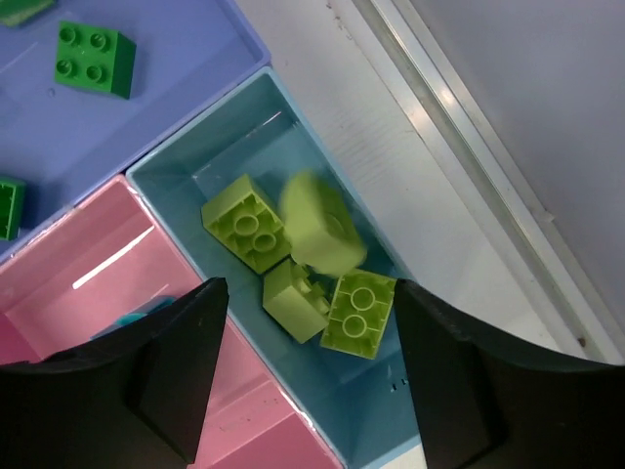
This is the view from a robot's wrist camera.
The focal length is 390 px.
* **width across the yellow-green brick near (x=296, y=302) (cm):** 2.6
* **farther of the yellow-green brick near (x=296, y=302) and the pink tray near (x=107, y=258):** pink tray
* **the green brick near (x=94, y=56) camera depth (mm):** 198
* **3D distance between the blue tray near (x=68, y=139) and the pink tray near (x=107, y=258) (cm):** 7.3
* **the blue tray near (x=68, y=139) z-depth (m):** 0.222
